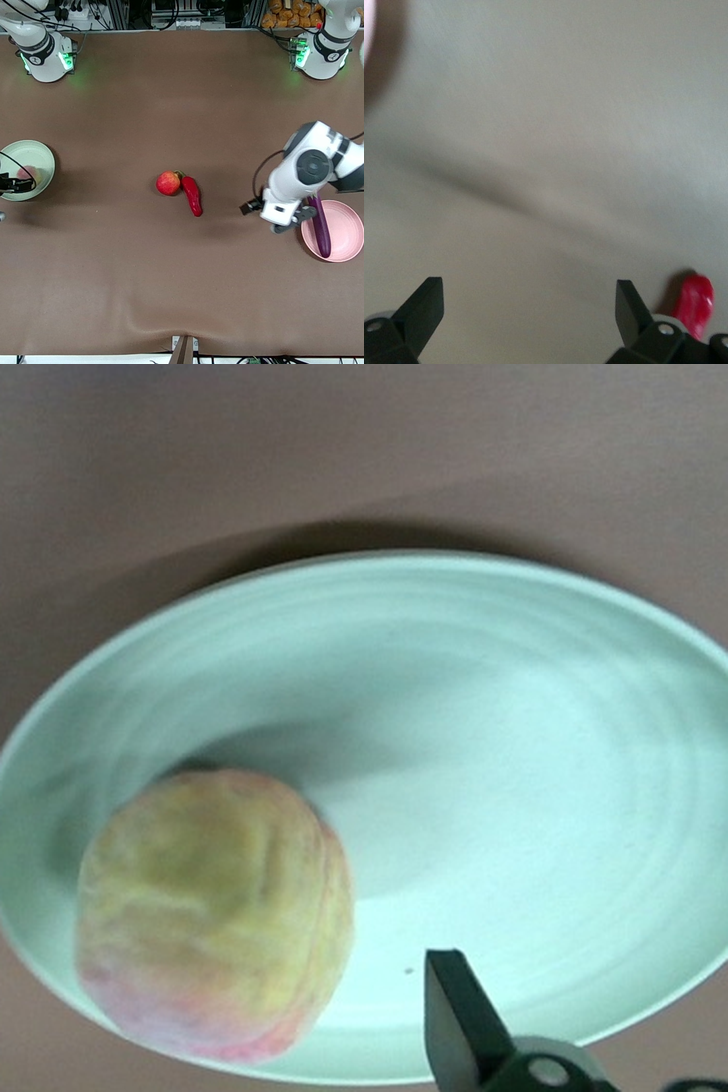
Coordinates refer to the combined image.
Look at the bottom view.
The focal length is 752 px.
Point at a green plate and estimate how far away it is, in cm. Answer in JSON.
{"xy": [560, 791], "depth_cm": 21.6}
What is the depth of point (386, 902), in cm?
25.0
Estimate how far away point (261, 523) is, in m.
0.17
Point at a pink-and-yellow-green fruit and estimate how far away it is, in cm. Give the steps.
Position in the image: (217, 914)
Edge pixels: (206, 1058), (225, 770)
Apparent span = √((225 − 206)² + (1058 − 770)²) = 289 px
Physical span ≈ 7.3 cm
Depth = focal length × physical span / apparent span = 752 × 7.3 / 289 = 19.0 cm
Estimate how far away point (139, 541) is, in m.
0.18
